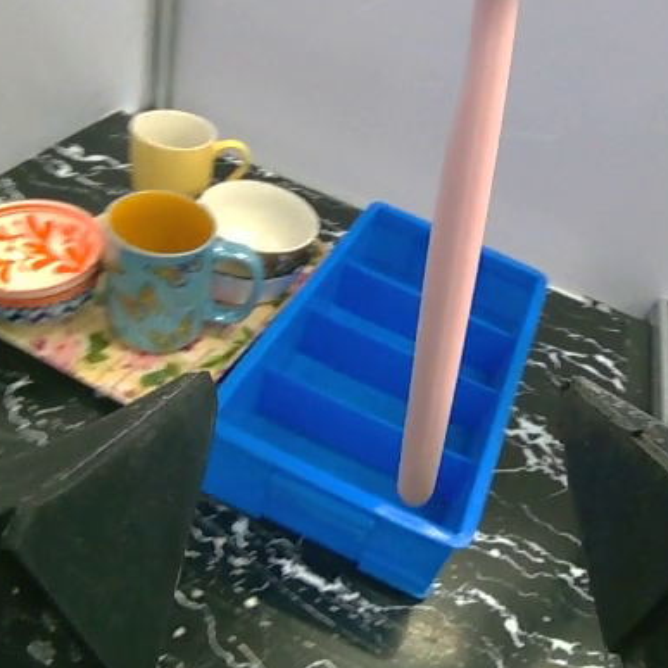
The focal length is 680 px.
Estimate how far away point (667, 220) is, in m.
0.824
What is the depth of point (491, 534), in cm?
54.5
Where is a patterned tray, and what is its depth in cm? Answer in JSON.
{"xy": [75, 344], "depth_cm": 56.6}
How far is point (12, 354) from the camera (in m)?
0.545
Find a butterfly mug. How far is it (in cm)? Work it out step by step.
Pixel: (140, 301)
Edge pixels: (106, 271), (263, 271)
Apparent span = 263 - 106 = 157 px
Real span ≈ 12.2 cm
Depth = focal length · real span / apparent span = 680 · 12.2 / 157 = 52.8 cm
